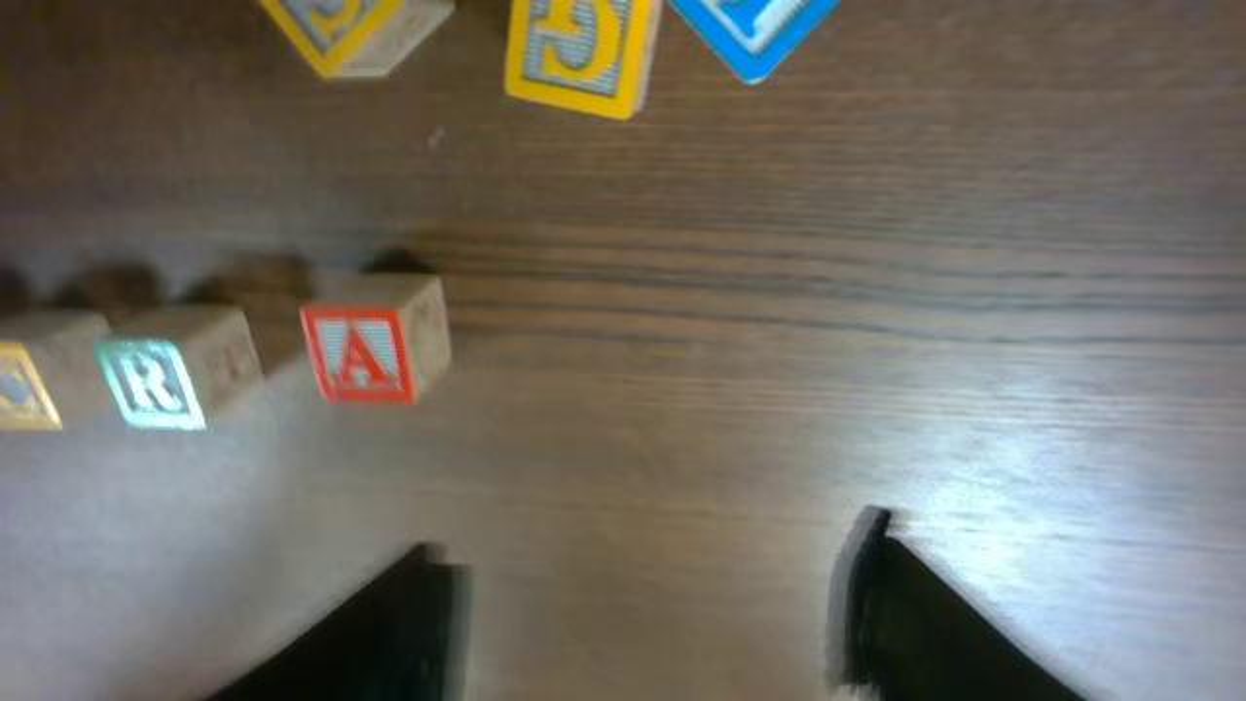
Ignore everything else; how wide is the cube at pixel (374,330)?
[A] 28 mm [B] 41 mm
[B]
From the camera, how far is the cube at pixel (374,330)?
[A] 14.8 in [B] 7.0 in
[B]
